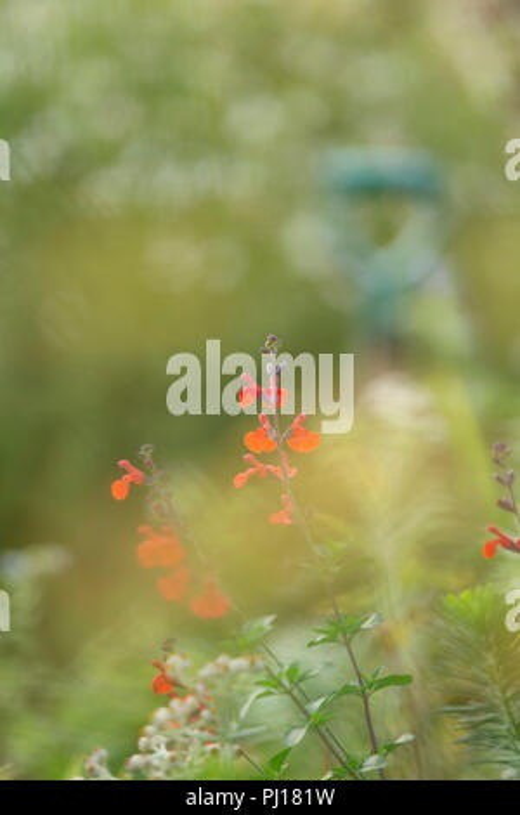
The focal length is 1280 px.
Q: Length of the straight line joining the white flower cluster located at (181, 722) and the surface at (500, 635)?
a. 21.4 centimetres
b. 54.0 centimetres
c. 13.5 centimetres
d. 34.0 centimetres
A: c
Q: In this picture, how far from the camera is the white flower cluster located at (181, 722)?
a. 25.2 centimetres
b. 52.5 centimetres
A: b
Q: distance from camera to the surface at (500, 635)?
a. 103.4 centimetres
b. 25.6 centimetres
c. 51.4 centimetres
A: c
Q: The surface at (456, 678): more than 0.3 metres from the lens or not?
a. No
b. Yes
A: b
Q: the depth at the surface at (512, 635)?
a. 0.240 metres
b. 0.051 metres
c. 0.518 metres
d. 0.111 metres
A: c
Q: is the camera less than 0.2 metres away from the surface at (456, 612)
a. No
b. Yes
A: a
